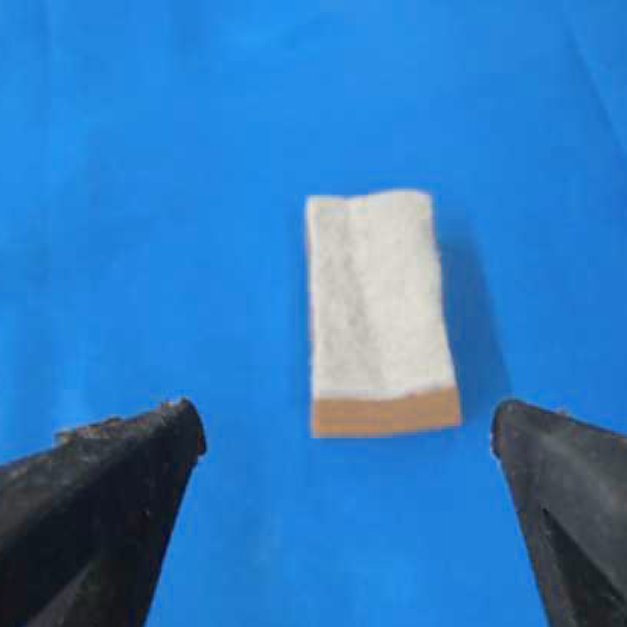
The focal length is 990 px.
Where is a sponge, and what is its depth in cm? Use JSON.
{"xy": [384, 379], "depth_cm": 37.2}
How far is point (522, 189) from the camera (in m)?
0.463
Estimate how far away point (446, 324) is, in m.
0.419
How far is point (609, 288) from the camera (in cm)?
42.6
